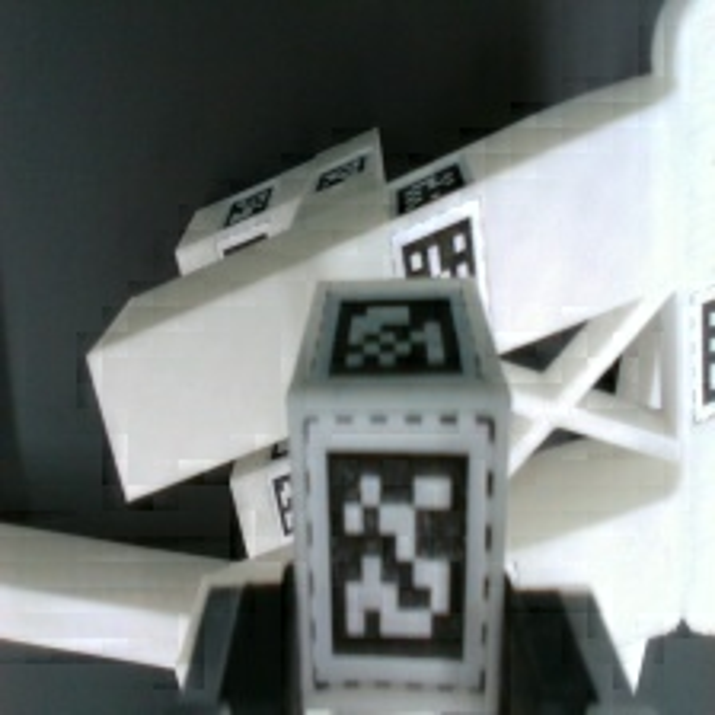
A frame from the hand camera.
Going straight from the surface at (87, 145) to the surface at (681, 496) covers 25.9cm.
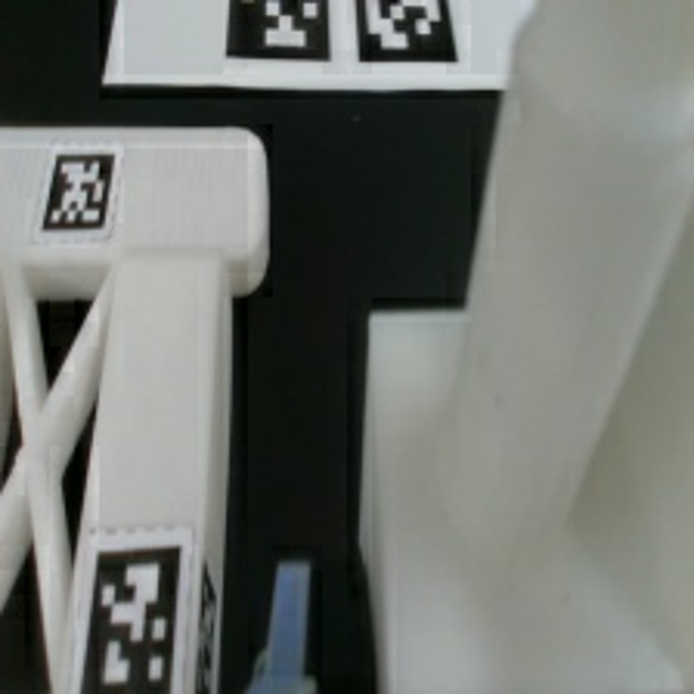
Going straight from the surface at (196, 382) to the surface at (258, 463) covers 3.2cm.
